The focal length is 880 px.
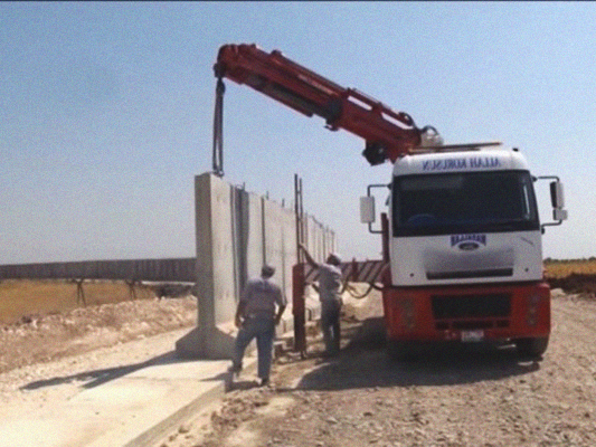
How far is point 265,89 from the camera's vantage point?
1678 cm

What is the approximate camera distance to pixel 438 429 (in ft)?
28.1

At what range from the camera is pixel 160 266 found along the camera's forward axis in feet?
181

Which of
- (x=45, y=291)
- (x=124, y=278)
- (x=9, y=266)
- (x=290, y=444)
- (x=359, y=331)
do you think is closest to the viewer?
(x=290, y=444)

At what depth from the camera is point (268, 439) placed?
8.49m

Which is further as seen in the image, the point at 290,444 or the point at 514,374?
the point at 514,374

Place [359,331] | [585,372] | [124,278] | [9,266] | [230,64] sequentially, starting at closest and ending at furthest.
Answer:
1. [585,372]
2. [230,64]
3. [359,331]
4. [124,278]
5. [9,266]

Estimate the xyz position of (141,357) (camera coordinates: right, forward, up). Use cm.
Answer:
(-281, 1597, -240)

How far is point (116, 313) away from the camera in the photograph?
23.1 m

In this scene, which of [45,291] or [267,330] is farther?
[45,291]

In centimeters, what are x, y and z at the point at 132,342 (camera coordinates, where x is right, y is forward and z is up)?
(-362, 1943, -261)

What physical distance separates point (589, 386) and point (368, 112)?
803cm

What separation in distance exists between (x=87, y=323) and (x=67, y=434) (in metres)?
13.4

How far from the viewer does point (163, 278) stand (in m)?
52.7

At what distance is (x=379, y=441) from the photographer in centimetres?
813

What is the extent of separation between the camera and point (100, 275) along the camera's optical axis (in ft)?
205

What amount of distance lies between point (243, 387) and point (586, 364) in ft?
16.0

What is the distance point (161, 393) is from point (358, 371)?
3.53m

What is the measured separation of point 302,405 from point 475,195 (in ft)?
14.1

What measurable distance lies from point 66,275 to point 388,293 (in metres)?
56.7

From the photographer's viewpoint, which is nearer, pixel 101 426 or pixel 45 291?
pixel 101 426

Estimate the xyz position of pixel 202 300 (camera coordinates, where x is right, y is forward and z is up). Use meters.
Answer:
(-1.48, 13.79, -1.19)

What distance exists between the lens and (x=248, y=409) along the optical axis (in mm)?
10232
